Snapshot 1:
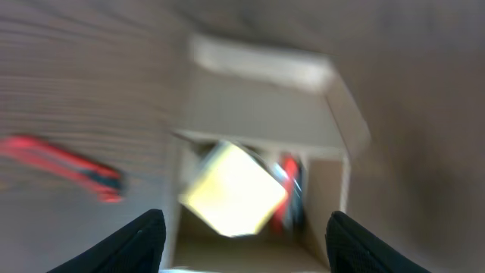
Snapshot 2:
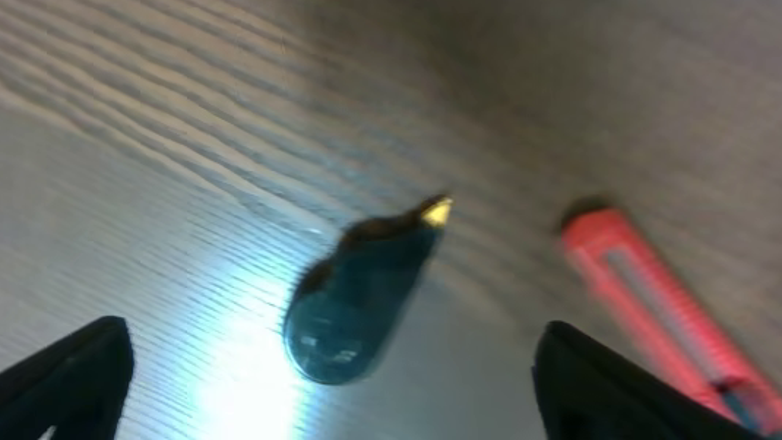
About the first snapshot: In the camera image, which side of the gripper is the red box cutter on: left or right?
left
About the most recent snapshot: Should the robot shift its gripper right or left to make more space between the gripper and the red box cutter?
left
